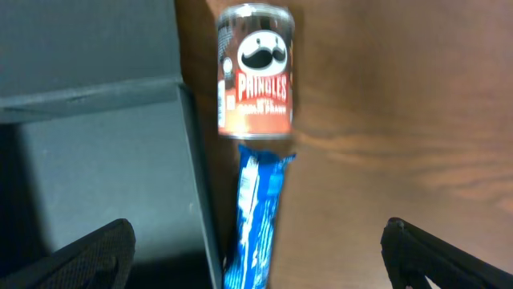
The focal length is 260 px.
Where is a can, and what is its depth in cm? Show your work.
Pixel: (255, 25)
Opposite edges: (218, 71), (291, 71)
Size in the image = 291 − 218 = 73 px
Real size ≈ 6.0 cm
Depth = focal length × real size ÷ size in the image = 260 × 6.0 ÷ 73 = 21.4 cm
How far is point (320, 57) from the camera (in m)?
0.275
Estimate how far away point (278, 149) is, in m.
0.277
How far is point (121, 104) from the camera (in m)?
0.235
